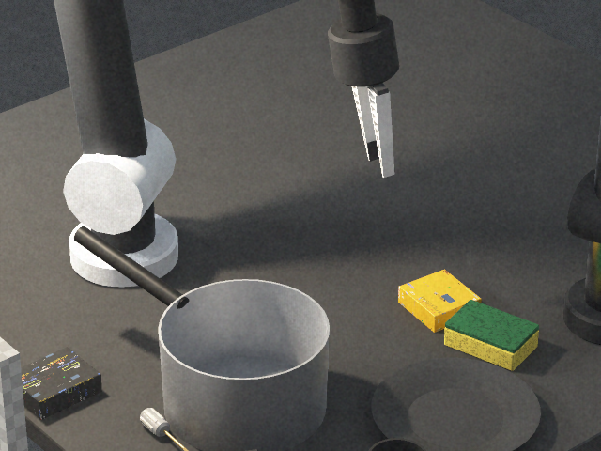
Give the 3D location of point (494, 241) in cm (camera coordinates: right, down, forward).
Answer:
(25.9, 2.1, 283.0)

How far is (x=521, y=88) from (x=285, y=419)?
0.929m

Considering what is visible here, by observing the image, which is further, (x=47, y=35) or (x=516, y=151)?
(x=47, y=35)

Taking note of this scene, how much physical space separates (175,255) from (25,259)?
200 mm

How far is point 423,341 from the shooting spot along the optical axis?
8.657 ft

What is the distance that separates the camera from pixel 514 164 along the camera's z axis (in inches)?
117.86

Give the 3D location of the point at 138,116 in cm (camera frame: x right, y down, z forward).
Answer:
(-20.4, -13.7, 266.0)

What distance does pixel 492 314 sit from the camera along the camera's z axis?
263.0 cm

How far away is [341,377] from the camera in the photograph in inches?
101.44

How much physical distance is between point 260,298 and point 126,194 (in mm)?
236

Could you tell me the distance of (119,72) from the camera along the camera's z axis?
2612 mm

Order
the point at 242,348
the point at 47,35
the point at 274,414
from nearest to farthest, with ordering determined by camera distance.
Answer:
1. the point at 274,414
2. the point at 242,348
3. the point at 47,35

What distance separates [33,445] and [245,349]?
1203 millimetres

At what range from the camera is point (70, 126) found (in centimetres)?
308.2

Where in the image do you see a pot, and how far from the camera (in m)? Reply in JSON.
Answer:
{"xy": [235, 347], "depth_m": 2.597}

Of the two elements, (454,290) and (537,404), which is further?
(454,290)

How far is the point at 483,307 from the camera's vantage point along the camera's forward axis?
2.642m

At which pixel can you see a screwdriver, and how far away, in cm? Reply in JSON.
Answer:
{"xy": [157, 425], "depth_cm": 246.7}

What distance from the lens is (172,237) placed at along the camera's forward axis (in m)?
2.772
